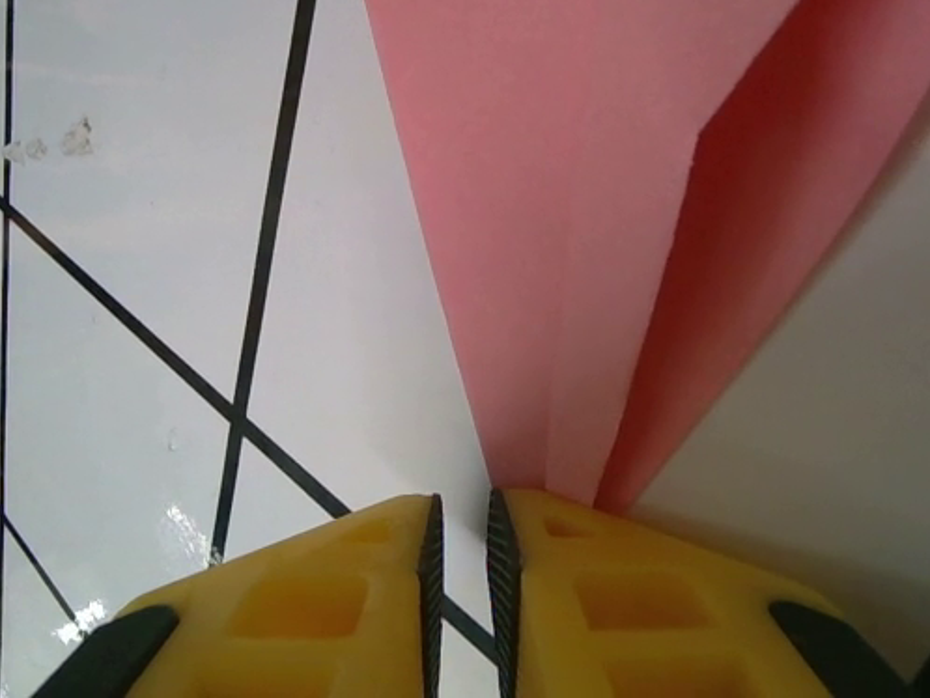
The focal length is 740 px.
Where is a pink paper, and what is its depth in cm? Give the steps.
Position in the image: (802, 139)
Opposite edges: (735, 93), (869, 185)
Size in pixels = √((869 − 735)² + (185 − 93)²) = 163 px
Real size ≈ 1.4 cm
Distance = focal length × real size / size in pixels = 740 × 1.4 / 163 = 6.4 cm
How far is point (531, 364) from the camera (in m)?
0.089
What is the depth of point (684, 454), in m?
0.079
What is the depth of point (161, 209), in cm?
13.7
